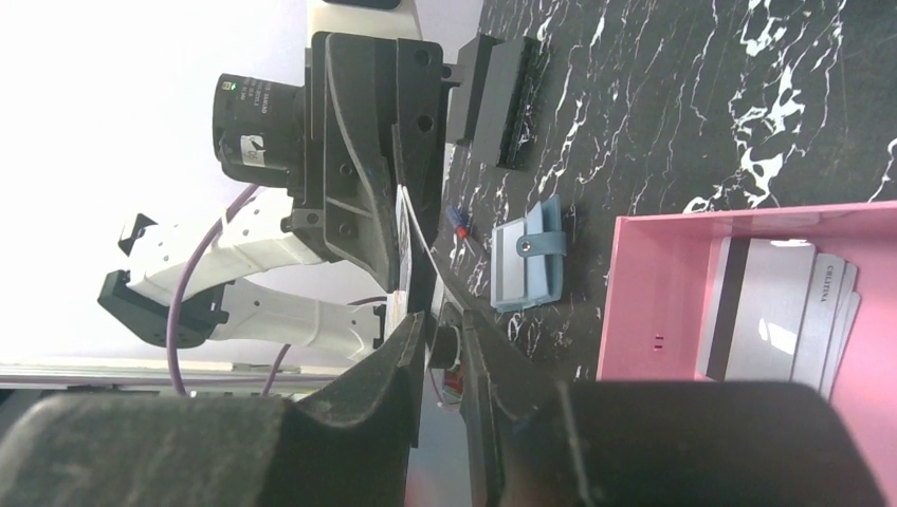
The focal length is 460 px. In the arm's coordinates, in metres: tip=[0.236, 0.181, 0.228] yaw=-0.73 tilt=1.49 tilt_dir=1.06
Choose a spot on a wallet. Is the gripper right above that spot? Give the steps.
Wallet: at (528, 238)
Where the gripper would land: (832, 361)
Gap right in the picture ≈ -0.196 m
Gap up in the picture ≈ 0.163 m
Picture right, in the arm's axes = (cos(yaw), sin(yaw)) = (cos(-0.73), sin(-0.73)) = (0.745, -0.667)
Picture up, in the arm's axes = (-sin(yaw), cos(yaw)) = (0.667, 0.745)
Move = gap right × picture right + gap up × picture up = -0.196 × (0.745, -0.667) + 0.163 × (0.667, 0.745) = (-0.037, 0.252) m
Goal = tip + move = (0.236, 0.181) + (-0.037, 0.252) = (0.199, 0.433) m
Length of the move = √((-0.037)² + 0.252²) = 0.255 m
Lined up (within 0.02 m)? 0.255 ≥ 0.02, so no
